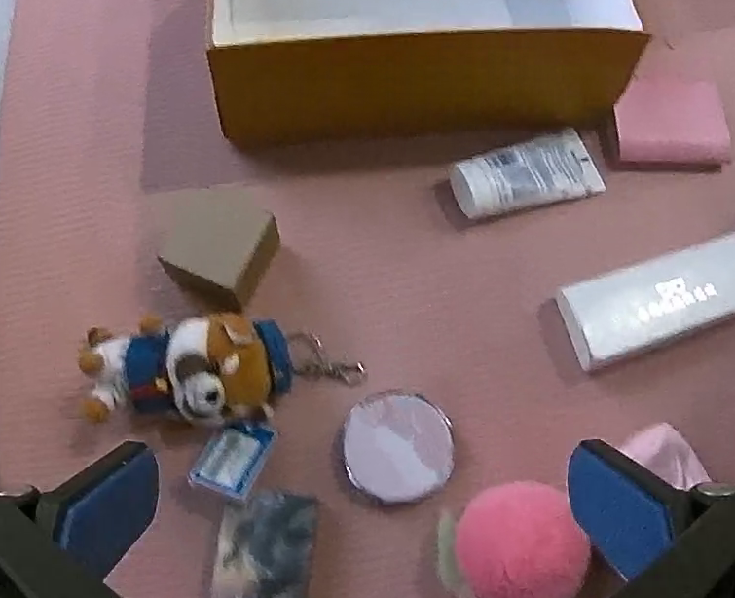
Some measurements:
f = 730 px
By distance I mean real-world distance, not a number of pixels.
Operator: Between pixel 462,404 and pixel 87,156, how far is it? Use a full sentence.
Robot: A string stretched from pixel 87,156 to pixel 462,404 would measure 32.6 cm.
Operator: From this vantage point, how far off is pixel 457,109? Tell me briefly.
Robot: Pixel 457,109 lies at roughly 49.1 cm from the camera.
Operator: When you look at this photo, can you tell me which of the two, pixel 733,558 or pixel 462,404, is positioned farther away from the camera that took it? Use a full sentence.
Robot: Between pixel 733,558 and pixel 462,404, the greater distance from the camera belongs to pixel 462,404.
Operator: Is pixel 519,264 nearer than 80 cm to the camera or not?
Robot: yes
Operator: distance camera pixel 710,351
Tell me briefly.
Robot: From the lens, pixel 710,351 is about 46.6 cm away.
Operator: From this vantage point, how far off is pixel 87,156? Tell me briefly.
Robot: The camera sees pixel 87,156 at a depth of 51.4 cm.
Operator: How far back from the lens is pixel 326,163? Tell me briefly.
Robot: Looking through the camera, pixel 326,163 is about 50.7 cm away.
